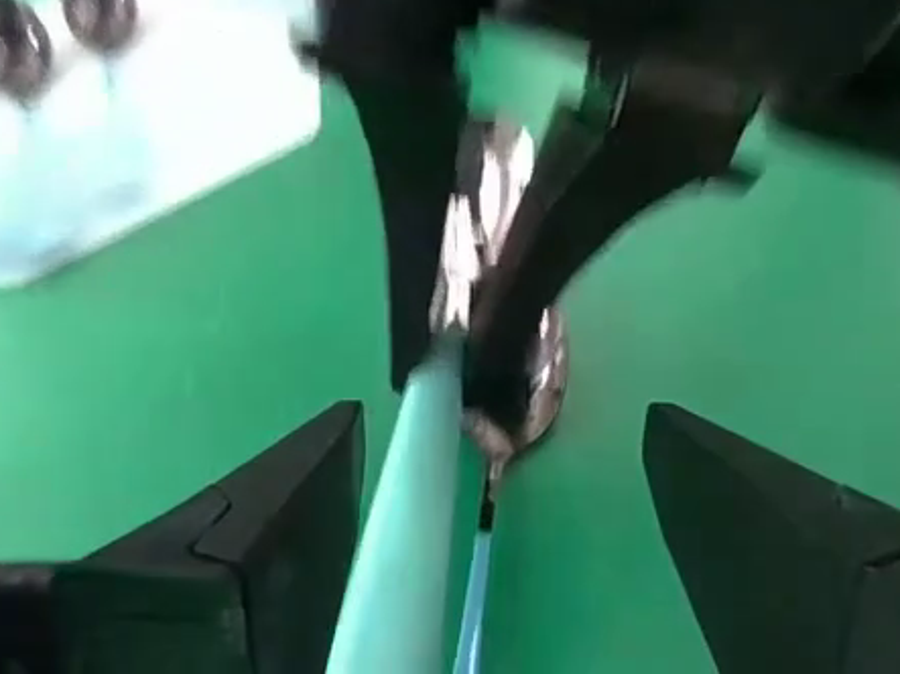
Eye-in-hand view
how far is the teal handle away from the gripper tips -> Right now, the teal handle is 2.8 centimetres from the gripper tips.
